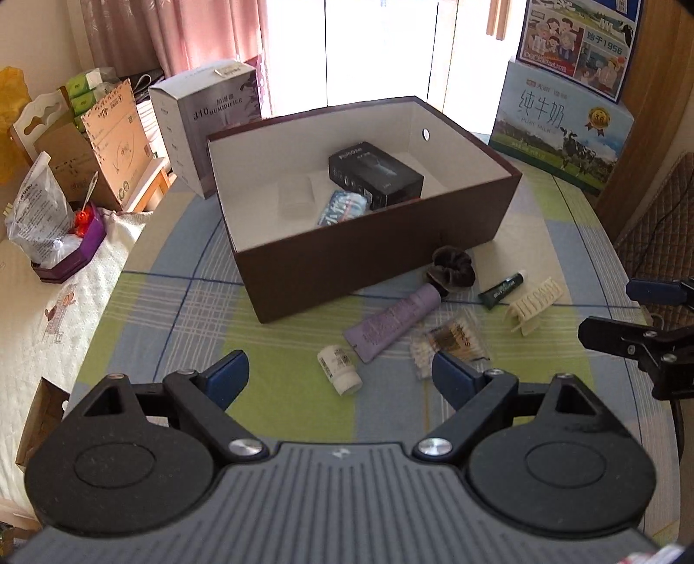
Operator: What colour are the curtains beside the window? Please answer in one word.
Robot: Pink
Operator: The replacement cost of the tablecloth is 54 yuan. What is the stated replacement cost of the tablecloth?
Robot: The stated replacement cost of the tablecloth is 54 yuan.
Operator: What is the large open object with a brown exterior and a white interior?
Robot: An open box
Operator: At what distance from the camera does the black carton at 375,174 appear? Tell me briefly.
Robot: The depth is 44.0 cm.
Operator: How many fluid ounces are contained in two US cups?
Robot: 16 US fluid ounces
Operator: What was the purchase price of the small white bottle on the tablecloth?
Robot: The purchase price of the bottle cannot be determined from the photo.
